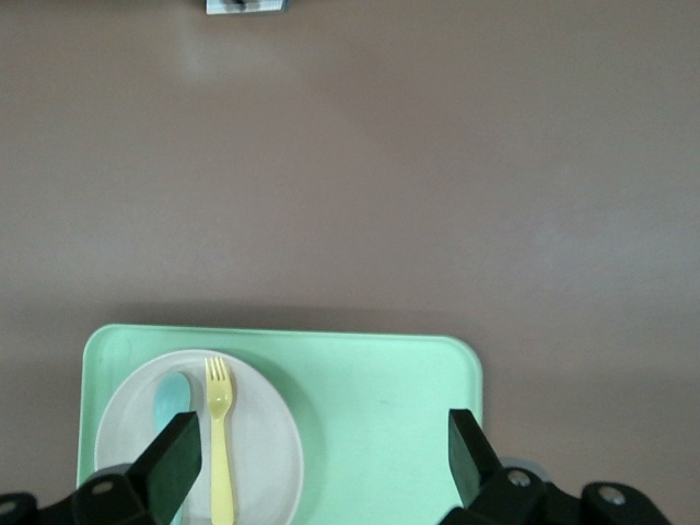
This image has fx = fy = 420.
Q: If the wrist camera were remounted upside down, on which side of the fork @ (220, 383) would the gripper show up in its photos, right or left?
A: left
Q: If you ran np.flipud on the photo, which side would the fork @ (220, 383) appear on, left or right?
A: left
